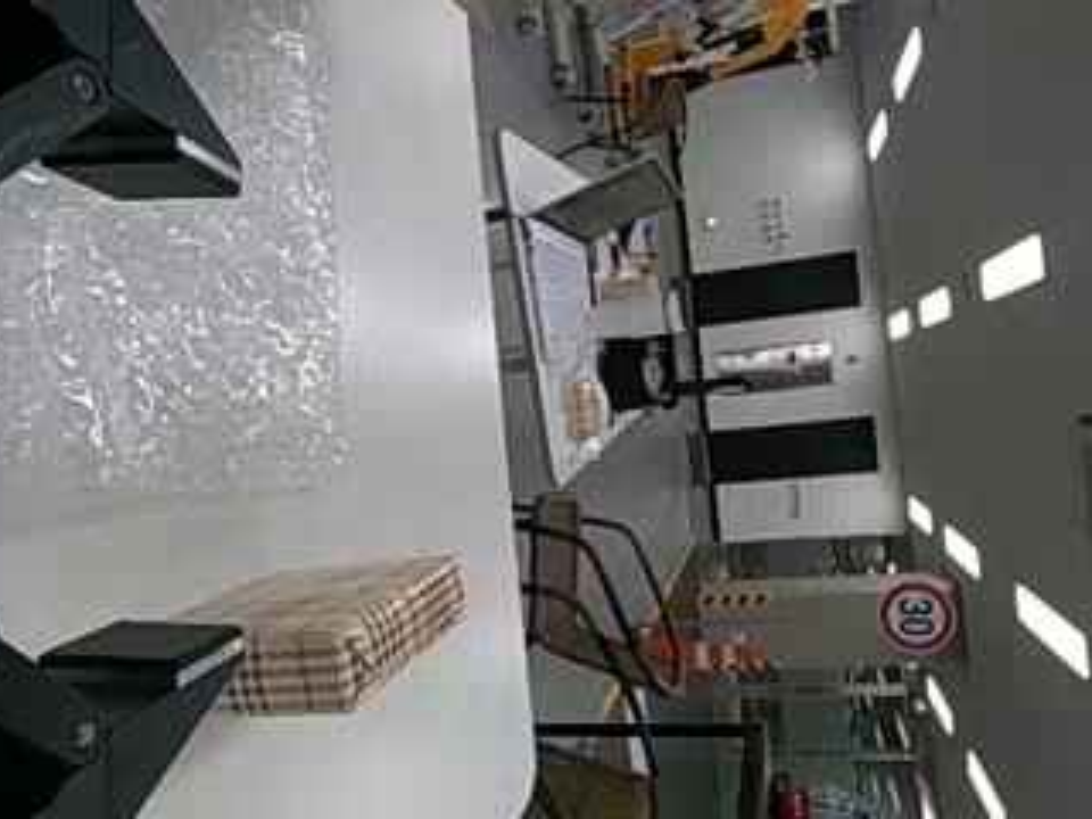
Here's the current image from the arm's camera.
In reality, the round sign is 1.4 feet wide.
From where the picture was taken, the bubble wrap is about 1.0 feet away.
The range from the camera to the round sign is 15.0 feet.
